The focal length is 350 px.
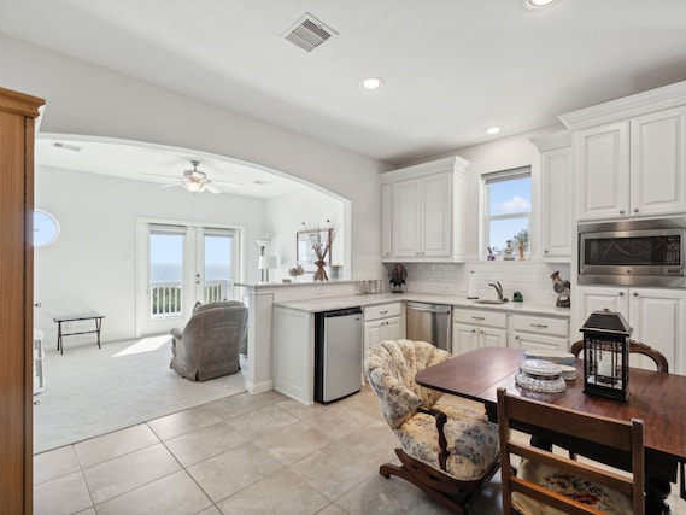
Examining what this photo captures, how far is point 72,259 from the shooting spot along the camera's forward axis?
19.4 ft

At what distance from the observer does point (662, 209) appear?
100 inches

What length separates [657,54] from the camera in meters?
2.39

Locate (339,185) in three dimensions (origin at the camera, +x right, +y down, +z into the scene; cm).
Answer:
(-4, -92, 449)

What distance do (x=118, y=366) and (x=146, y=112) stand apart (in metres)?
3.46

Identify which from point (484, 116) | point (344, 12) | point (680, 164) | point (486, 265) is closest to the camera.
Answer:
point (344, 12)

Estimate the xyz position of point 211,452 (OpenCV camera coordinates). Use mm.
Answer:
(-943, 1412, 2593)

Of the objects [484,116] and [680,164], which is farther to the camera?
[484,116]

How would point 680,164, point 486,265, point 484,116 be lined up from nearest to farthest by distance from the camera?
point 680,164
point 484,116
point 486,265

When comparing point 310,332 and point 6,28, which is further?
point 310,332

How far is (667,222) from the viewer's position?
2.54 metres

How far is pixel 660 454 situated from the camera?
107 cm

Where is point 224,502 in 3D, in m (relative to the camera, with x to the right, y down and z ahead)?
(-0.68, 1.41, 2.06)

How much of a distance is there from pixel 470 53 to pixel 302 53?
1191 mm

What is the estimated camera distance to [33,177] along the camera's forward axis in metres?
1.42

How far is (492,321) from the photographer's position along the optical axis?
3.50 meters

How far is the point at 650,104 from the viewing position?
2581 millimetres

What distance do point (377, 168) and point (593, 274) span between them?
306 cm

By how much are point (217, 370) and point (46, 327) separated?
136 inches

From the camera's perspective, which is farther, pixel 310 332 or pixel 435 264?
pixel 435 264

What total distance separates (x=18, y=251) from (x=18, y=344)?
34 cm

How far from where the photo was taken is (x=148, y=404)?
348cm

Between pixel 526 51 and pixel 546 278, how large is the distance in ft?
7.60
